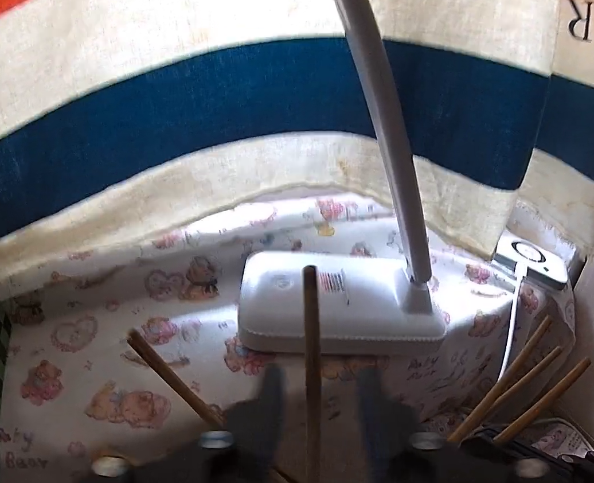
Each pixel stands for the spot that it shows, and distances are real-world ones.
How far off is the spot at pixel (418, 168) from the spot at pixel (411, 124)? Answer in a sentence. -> The spot at pixel (411, 124) and the spot at pixel (418, 168) sit about 0.026 m from each other.
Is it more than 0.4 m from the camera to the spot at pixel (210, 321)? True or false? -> false
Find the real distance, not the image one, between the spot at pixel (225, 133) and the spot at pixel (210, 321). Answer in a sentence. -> distance from the spot at pixel (225, 133) to the spot at pixel (210, 321) is roughly 0.118 m
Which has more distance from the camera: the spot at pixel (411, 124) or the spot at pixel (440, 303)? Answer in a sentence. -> Seen from the camera, of the spot at pixel (440, 303) and the spot at pixel (411, 124) the further one is the spot at pixel (440, 303).
